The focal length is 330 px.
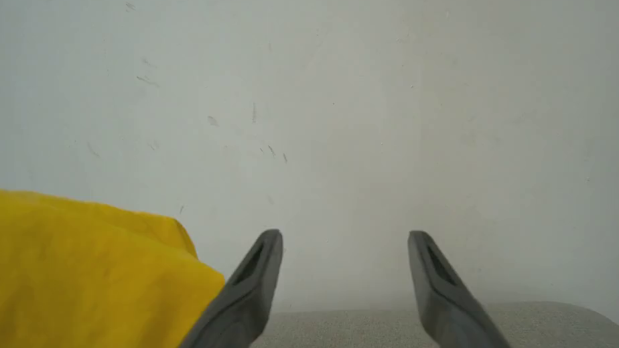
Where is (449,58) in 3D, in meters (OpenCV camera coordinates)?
(0.182, -0.152, 0.428)

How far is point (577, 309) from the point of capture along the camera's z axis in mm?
381

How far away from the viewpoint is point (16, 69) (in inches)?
21.32

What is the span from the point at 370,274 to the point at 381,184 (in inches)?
5.99

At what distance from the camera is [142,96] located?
515mm

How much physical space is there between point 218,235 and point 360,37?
0.367m

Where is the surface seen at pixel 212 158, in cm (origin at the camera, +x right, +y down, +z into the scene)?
(-14.5, -2.2, 51.9)

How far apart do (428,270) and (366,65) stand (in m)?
0.404

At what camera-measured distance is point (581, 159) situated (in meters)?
0.424

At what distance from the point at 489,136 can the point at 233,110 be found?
0.362m

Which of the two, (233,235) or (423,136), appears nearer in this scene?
(423,136)

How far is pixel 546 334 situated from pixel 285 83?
0.453m

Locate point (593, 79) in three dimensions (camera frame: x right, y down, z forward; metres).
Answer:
(0.372, -0.126, 0.400)

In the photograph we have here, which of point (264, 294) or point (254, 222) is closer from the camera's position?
point (264, 294)

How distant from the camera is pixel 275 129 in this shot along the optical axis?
19.34 inches

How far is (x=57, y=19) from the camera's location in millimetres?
511

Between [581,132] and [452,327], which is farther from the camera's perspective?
[581,132]

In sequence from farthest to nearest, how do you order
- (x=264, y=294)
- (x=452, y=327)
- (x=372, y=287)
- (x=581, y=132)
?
1. (x=372, y=287)
2. (x=581, y=132)
3. (x=264, y=294)
4. (x=452, y=327)

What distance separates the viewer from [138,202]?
1.835 ft

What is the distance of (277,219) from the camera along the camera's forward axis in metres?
0.525

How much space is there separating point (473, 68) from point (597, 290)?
40.0 cm

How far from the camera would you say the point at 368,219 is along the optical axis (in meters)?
0.498

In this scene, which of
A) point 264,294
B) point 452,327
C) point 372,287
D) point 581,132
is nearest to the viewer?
point 452,327
